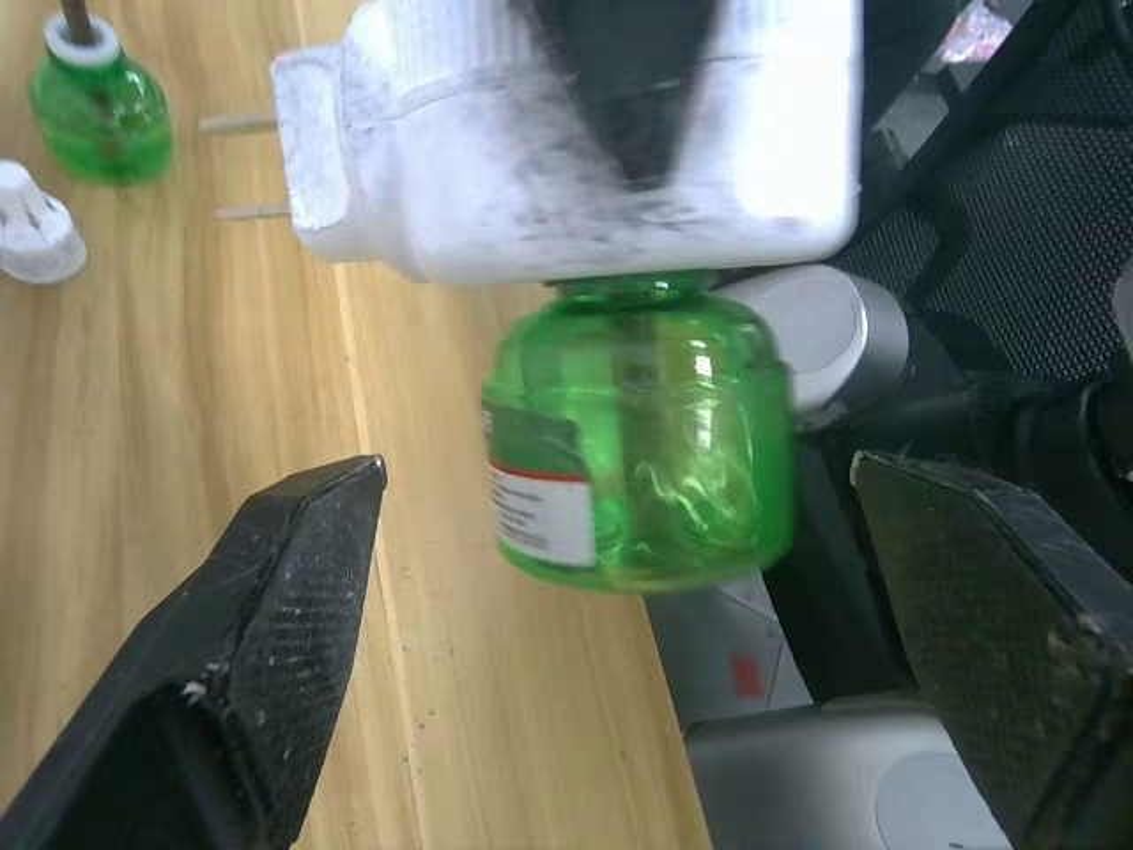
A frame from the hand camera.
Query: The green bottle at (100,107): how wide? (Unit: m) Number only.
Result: 0.040
